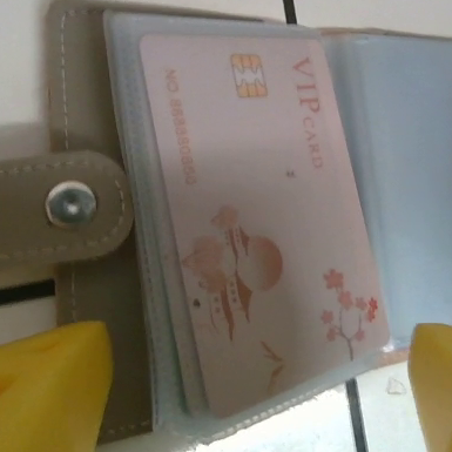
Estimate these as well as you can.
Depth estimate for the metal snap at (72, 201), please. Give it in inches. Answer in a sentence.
From where the picture was taken, the metal snap at (72, 201) is about 3.8 in away.

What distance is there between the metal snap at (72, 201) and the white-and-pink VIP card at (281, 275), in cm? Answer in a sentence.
The Euclidean distance from the metal snap at (72, 201) to the white-and-pink VIP card at (281, 275) measures 5.2 cm.

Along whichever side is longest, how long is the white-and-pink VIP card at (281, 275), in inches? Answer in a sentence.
The longest side of the white-and-pink VIP card at (281, 275) is approximately 3.5 in.

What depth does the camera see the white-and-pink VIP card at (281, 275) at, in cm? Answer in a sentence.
The camera is separated from the white-and-pink VIP card at (281, 275) by 11.5 cm.

